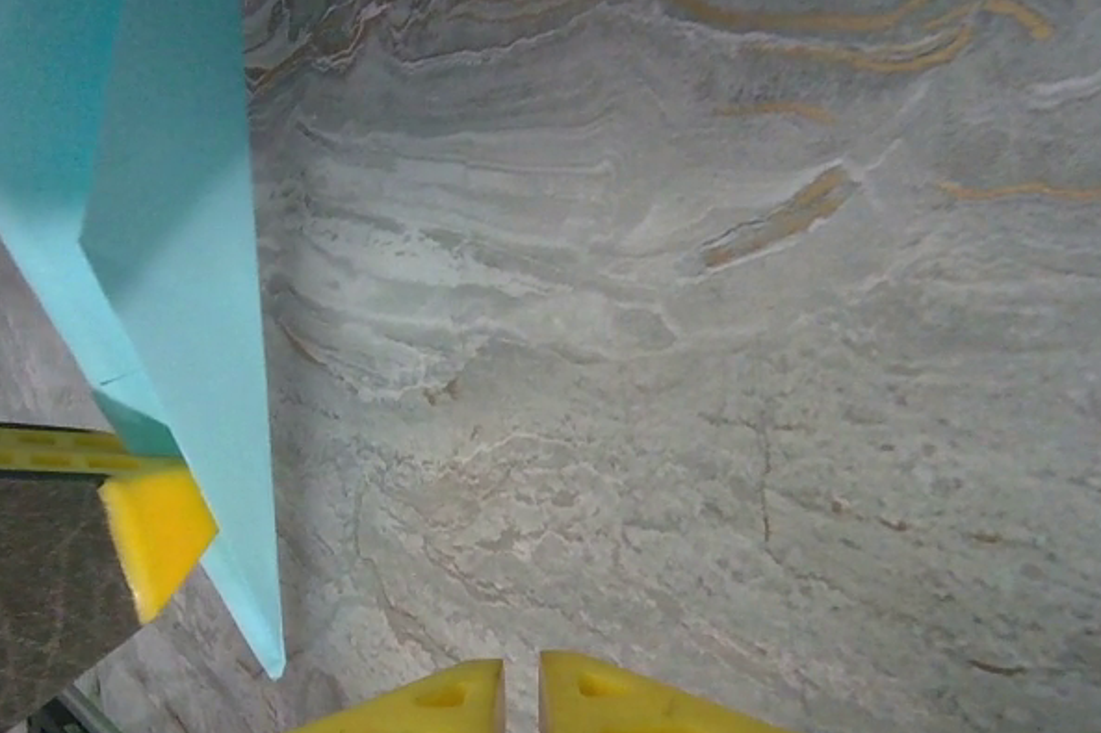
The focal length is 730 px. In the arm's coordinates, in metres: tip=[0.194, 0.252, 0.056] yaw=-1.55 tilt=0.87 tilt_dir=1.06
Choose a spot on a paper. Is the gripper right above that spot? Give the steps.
Paper: pixel (86, 91)
Going straight down, the gripper lands at: (696, 615)
Gap right in the image ≈ -0.092 m
Gap up in the image ≈ 0.097 m
Image right, in the arm's axes = (cos(yaw), sin(yaw)) = (cos(-1.55), sin(-1.55)) = (0.021, -1.000)
Image up, in the arm's axes = (-sin(yaw), cos(yaw)) = (1.000, 0.021)
Move = gap right × image right + gap up × image up = -0.092 × (0.021, -1.000) + 0.097 × (1.000, 0.021) = (0.095, 0.094) m
Target = tip + move = (0.194, 0.252) + (0.095, 0.094) = (0.289, 0.346) m
Length of the move = √(0.095² + 0.094²) = 0.134 m
Lined up (within 0.02 m)? 0.134 ≥ 0.02, so no
